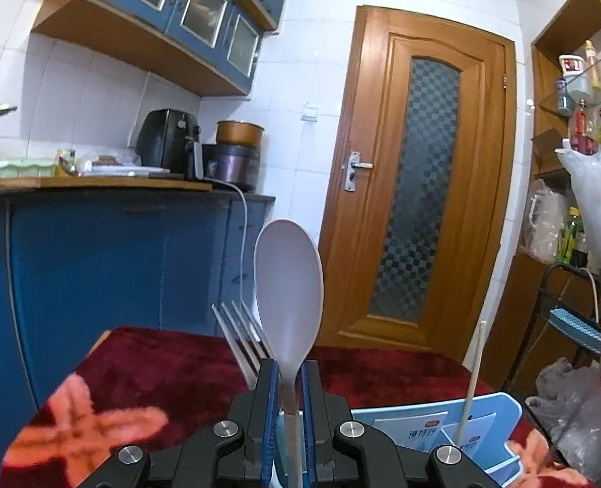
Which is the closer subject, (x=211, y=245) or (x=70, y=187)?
(x=70, y=187)

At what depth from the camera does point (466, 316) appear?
1337mm

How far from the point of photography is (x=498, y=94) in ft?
3.907

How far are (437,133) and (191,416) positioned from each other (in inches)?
56.90

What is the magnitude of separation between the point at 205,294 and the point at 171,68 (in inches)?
38.69

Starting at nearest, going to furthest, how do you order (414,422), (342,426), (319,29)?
(342,426)
(414,422)
(319,29)

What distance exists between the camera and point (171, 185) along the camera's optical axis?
753mm

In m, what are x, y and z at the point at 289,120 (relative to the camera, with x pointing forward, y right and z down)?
(1.488, -0.051, -0.625)

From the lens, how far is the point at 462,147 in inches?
49.89

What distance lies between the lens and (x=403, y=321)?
1407mm

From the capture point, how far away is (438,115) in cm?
127.1

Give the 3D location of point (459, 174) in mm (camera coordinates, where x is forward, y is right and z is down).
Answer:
(1285, 729, -340)

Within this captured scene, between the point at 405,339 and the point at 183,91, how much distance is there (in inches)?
66.68

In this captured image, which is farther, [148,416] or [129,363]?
[129,363]

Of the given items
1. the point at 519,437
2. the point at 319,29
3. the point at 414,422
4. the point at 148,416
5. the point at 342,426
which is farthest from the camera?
the point at 319,29

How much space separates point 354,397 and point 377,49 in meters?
1.496

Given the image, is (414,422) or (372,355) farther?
(372,355)

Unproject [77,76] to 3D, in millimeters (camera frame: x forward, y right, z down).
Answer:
(794, -791, -651)

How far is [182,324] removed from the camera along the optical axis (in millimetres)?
982

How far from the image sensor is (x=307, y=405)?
8.9cm

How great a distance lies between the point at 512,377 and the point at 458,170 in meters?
1.016

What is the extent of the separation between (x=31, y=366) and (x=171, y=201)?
0.565 meters

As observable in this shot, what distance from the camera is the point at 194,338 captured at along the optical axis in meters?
0.395
